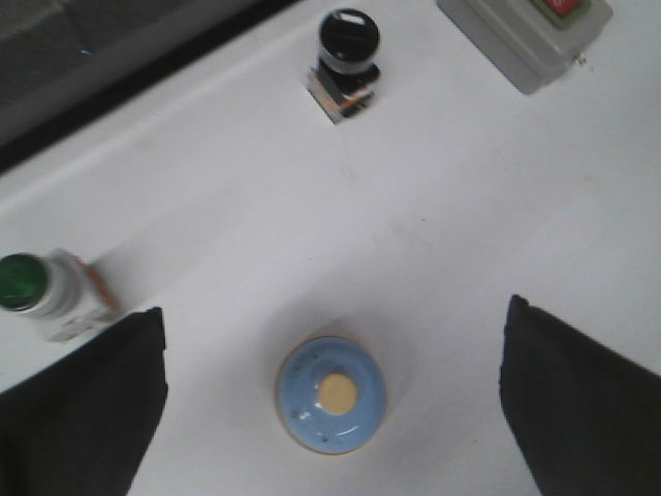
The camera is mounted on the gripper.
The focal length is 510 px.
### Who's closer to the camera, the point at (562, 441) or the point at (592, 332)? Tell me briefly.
It's the point at (562, 441).

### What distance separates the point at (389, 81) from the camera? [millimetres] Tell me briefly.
It's roughly 350 mm from the lens.

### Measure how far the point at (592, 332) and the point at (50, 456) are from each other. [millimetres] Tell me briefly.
316 mm

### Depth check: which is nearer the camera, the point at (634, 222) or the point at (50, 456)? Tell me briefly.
The point at (50, 456) is nearer.

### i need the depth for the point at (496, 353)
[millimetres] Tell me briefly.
Roughly 300 mm.

